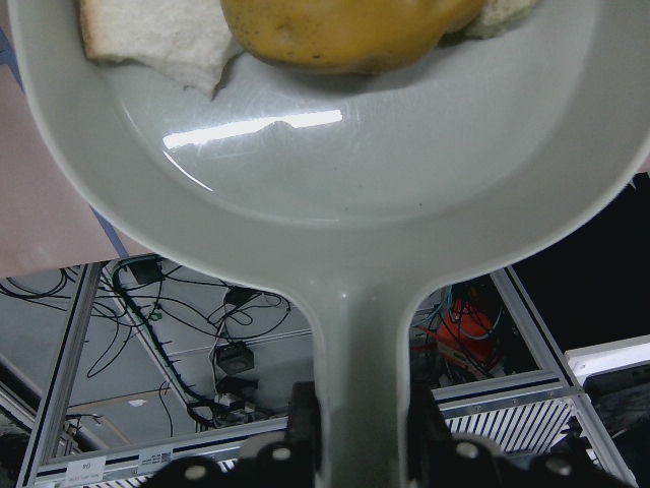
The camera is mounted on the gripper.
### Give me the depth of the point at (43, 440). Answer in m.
1.001 m

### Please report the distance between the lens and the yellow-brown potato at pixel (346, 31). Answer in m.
0.146 m

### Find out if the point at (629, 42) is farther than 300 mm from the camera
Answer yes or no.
no

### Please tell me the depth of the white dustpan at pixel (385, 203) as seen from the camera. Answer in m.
0.199 m

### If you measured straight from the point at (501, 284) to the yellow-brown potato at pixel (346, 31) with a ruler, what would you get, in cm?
116.8 cm

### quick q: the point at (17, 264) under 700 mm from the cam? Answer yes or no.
yes

